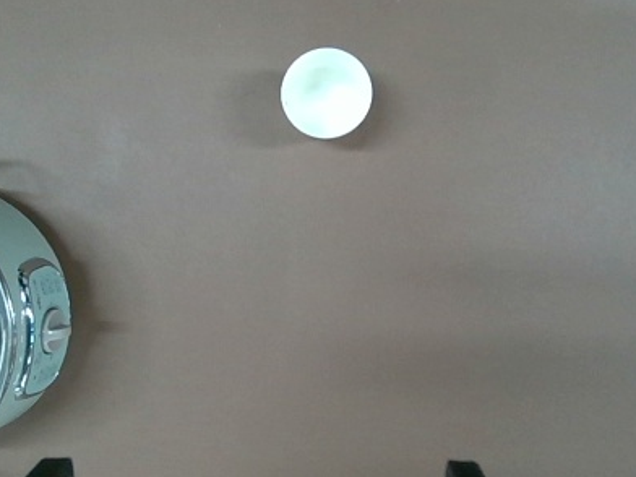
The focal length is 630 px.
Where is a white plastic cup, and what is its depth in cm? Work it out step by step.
Location: (328, 88)
Edges: (294, 125), (359, 60)
Size in pixels = sqrt((359 - 294)^2 + (125 - 60)^2) = 92 px
Real size ≈ 8.1 cm
Distance from the camera = focal length * real size / size in pixels = 630 * 8.1 / 92 = 55.5 cm
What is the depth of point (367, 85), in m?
0.550
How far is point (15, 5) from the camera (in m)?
0.616
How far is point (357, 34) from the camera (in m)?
0.617
